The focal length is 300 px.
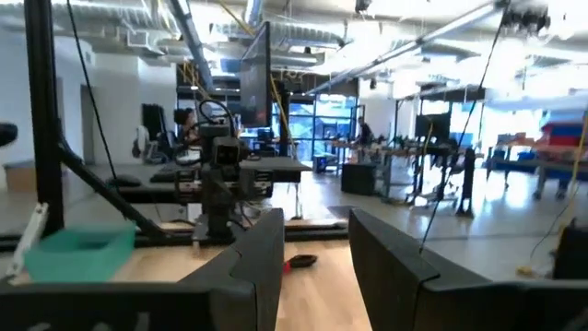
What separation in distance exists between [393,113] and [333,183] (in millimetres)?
1758

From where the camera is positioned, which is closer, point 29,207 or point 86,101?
point 29,207

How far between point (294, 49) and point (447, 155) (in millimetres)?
3186

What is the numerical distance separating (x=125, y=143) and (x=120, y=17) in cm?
208.2

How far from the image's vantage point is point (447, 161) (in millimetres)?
4376

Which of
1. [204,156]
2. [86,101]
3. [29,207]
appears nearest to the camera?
[204,156]

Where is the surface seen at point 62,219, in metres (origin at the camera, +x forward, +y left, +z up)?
(0.662, 0.525, -0.123)

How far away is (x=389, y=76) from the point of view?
5681mm

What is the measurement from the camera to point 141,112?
514.4 cm

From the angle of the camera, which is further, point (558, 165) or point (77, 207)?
point (77, 207)

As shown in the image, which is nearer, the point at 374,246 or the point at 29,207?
the point at 374,246

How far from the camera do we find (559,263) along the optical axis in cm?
178.8

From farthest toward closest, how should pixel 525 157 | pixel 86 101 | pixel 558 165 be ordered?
pixel 86 101 → pixel 525 157 → pixel 558 165

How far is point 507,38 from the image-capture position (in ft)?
14.124

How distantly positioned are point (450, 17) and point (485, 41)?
0.696m

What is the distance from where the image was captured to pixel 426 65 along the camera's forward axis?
5.467 m

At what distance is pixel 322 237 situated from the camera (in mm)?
795

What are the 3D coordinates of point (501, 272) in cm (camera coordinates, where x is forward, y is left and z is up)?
(253.3, -178.1, -91.6)

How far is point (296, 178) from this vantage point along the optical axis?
3.841 feet

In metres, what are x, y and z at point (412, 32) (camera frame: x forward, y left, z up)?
(4.431, -1.760, 1.971)

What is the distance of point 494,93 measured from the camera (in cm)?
499.8

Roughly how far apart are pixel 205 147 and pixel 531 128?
583.4 cm

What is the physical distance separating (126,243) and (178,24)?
3763 millimetres
